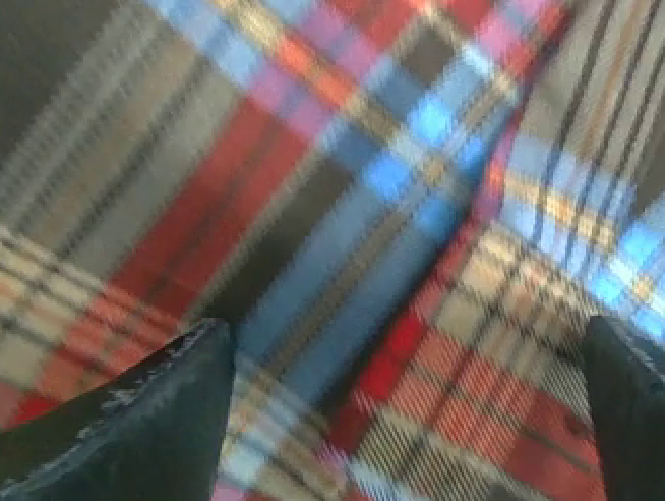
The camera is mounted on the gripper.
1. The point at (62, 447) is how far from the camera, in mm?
91
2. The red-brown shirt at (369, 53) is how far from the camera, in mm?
137
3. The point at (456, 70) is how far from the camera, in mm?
141
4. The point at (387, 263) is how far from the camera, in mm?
146
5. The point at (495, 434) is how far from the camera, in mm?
157
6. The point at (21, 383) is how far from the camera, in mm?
137
